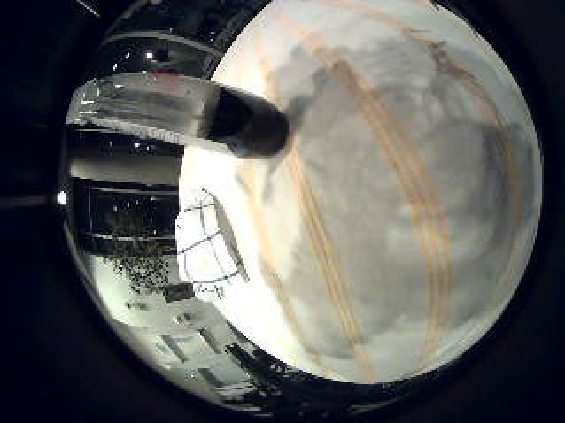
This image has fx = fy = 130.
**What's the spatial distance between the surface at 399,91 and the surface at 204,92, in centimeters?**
11.5

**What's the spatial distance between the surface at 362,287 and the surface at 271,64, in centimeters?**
25.0

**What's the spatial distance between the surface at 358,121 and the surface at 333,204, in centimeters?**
5.5

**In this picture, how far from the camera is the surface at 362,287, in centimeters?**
7.5

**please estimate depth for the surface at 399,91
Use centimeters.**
3.6

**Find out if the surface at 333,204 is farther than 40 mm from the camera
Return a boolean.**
True

